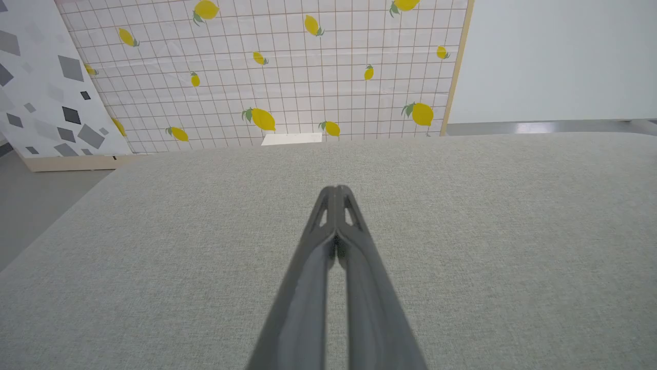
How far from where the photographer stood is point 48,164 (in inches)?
43.69

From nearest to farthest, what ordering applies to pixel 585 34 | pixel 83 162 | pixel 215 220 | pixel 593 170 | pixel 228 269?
1. pixel 228 269
2. pixel 215 220
3. pixel 593 170
4. pixel 585 34
5. pixel 83 162

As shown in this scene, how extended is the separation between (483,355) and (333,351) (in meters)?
0.11

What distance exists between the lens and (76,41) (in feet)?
2.57

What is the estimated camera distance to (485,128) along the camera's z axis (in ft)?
3.79

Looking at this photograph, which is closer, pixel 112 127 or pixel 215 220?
pixel 215 220

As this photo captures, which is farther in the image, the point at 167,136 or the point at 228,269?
the point at 167,136

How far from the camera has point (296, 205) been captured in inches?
12.07

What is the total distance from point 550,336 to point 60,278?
0.45 meters

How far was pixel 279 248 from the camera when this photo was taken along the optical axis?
256 mm

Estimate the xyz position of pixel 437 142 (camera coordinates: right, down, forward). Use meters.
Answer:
(0.191, -0.059, 0.435)

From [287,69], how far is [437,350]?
0.85m

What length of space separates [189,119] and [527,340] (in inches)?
42.76

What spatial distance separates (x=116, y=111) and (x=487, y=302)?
49.01 inches

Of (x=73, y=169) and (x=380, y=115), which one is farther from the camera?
(x=73, y=169)

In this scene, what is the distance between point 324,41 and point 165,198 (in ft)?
2.22

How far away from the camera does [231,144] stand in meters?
1.01

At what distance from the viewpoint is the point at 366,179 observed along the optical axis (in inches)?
13.45

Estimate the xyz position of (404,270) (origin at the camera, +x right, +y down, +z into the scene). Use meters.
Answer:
(0.071, 0.087, 0.229)

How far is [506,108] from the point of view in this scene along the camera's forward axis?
1.09 m

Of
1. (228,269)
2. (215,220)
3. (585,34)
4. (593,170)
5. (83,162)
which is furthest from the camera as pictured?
(83,162)

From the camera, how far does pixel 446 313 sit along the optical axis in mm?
198

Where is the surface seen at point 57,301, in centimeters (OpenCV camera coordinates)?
(-25.4, 11.9, 22.1)
